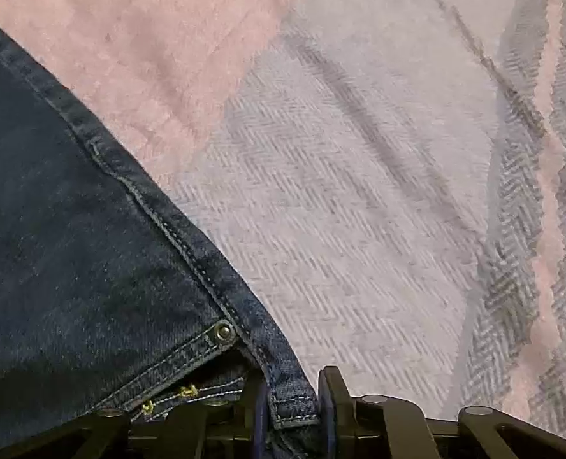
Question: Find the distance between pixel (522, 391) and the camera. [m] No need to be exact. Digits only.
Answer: 0.26

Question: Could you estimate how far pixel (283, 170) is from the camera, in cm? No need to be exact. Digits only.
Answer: 31

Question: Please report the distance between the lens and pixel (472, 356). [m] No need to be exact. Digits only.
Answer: 0.27

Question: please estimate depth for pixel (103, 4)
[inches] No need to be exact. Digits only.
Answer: 14

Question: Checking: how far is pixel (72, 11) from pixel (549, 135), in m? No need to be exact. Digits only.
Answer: 0.44

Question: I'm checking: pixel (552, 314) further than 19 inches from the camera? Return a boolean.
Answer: False

